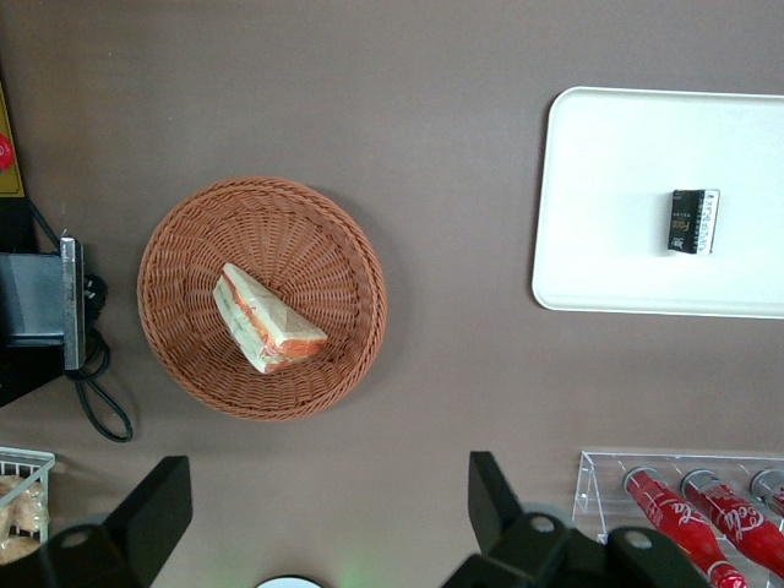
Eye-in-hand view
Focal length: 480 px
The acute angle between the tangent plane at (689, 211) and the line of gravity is 3 deg.
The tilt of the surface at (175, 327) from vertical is 34 deg.
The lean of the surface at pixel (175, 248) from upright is 36 deg.
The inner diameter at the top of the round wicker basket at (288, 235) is 27.5 cm.
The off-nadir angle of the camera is 12 deg.
